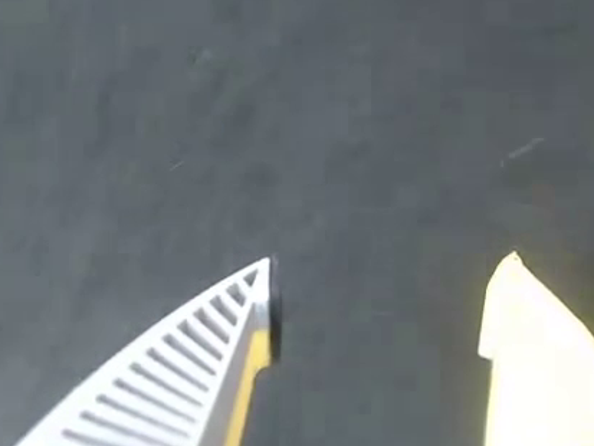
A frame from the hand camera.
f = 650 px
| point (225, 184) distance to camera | 254 mm |
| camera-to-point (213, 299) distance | 117 mm |
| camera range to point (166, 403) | 93 mm |
